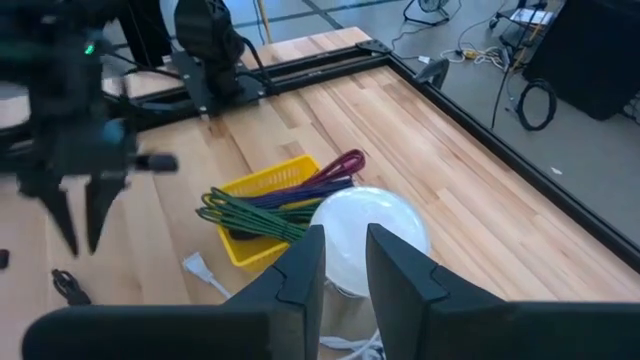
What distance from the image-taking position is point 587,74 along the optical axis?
6.851ft

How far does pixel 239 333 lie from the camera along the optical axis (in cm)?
3.5

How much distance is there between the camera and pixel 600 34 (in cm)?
196.1

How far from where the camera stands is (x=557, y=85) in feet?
7.377

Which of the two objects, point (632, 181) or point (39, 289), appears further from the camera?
point (632, 181)

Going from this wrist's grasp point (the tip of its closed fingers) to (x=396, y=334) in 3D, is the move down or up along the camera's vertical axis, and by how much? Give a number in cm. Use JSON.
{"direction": "down", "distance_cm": 1.9}

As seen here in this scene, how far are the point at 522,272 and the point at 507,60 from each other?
2.623 m

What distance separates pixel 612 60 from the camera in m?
1.971

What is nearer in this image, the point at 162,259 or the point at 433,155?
the point at 162,259

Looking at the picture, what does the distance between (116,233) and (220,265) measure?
147 millimetres

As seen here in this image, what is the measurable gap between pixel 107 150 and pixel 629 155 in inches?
102.71

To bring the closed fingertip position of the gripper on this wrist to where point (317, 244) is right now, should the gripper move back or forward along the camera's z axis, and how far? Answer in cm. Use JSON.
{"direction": "back", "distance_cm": 2.3}

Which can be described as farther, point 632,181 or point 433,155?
point 632,181

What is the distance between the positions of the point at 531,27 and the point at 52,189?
3166mm

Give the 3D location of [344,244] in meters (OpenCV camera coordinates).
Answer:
(0.019, 0.046, 0.238)

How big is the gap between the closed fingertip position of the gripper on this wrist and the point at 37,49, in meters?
0.298

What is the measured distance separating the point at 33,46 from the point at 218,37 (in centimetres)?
28.0

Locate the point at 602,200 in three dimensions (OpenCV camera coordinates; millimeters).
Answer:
(1479, 99, 1673)

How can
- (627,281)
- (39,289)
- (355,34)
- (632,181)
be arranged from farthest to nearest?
1. (632,181)
2. (355,34)
3. (627,281)
4. (39,289)

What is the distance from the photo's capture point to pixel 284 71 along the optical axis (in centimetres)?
66.5

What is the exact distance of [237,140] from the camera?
1.788 feet

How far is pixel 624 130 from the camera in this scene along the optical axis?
2067 mm

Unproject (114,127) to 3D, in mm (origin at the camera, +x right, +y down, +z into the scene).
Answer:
(-181, -48, 286)

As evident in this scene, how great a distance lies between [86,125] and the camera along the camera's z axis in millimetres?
278

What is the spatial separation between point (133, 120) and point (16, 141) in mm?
168

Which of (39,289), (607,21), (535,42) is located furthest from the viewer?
(535,42)

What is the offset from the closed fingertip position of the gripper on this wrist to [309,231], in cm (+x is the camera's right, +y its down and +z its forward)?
(-1.3, -0.4, -1.4)
